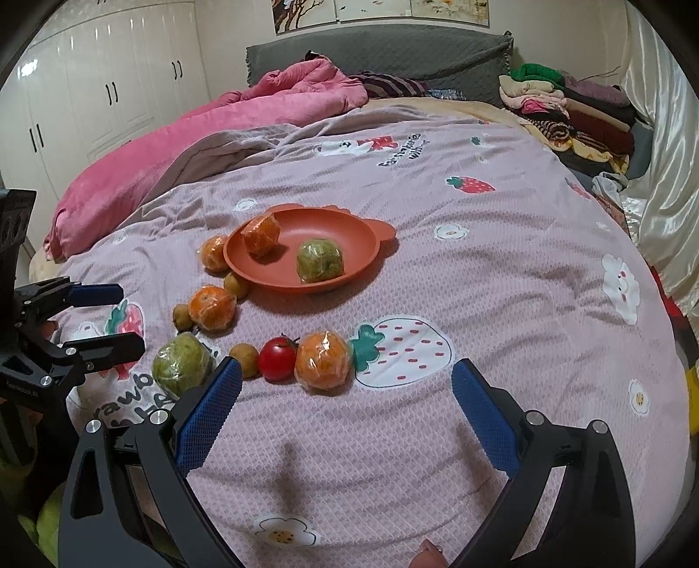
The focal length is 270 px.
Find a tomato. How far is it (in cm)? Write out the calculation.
Position in the image: (276, 359)
Edges: (277, 336), (277, 382)
Span in the image = 382 - 336 = 46 px
Physical span ≈ 3.2 cm
Distance from the camera = focal length × physical span / span in the image = 270 × 3.2 / 46 = 18.8 cm
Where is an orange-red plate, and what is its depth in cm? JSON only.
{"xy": [280, 271], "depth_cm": 25.4}
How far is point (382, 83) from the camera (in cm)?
127.9
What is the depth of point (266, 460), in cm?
12.9
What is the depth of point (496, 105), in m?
1.340
